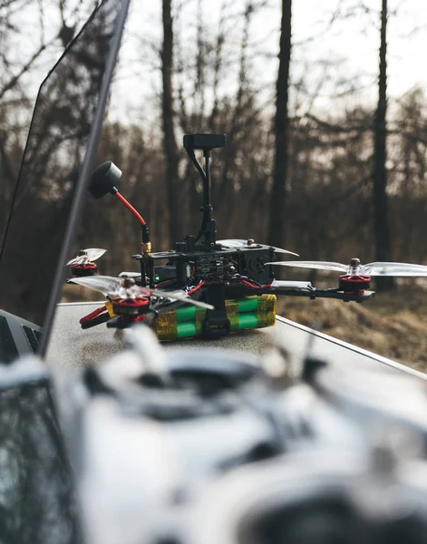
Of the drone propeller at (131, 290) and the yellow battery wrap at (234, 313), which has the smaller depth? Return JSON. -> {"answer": "drone propeller"}
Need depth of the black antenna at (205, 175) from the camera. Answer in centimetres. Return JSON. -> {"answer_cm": 93.9}
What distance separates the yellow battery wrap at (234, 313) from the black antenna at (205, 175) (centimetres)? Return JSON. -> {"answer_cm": 16.8}
